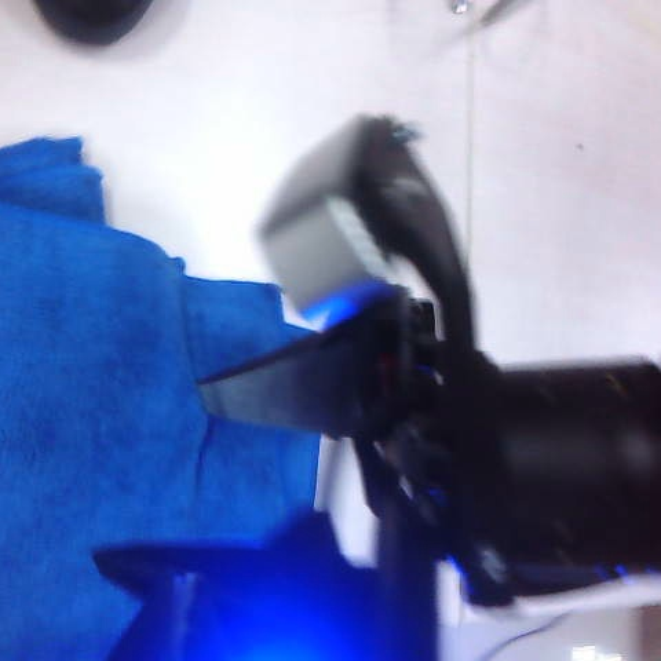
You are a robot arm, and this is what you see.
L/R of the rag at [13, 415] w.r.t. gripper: Left.
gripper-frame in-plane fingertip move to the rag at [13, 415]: Left by 7.2 cm, down by 5.3 cm.
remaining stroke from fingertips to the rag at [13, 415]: 11.3 cm.
